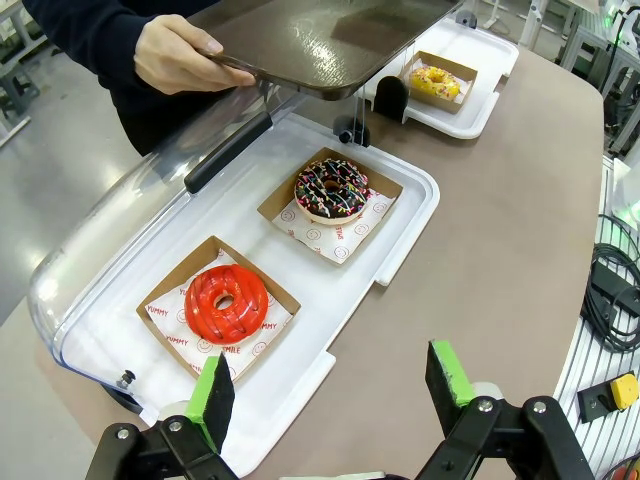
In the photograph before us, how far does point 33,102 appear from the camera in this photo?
220.7cm

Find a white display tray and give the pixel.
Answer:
(405,215)

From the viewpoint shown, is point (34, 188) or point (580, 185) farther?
point (34, 188)

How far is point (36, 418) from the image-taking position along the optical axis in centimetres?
32.7

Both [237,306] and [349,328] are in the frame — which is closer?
[237,306]

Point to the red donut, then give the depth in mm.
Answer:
(226, 301), 384 mm

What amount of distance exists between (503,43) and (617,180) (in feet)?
1.505

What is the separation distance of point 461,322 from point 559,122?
1.667ft

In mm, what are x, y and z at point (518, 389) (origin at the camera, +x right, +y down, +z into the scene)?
(232, 168, 354)

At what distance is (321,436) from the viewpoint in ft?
1.111

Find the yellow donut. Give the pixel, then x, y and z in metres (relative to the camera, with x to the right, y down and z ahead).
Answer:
(432, 76), at (0.208, -0.310, 0.595)

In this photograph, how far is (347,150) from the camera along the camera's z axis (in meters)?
0.512

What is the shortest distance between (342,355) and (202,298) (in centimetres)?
16.4

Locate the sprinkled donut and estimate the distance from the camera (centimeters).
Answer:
(332, 190), 44.9 centimeters

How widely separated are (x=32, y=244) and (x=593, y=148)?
230.0 cm

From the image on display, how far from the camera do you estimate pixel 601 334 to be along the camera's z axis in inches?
19.87

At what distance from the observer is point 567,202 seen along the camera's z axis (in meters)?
0.491

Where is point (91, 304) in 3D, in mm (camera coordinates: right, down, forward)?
(-173, 45, 235)

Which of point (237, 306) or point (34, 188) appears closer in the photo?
point (237, 306)

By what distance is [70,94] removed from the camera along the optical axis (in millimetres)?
2189

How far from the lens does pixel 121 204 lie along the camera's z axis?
0.261 metres
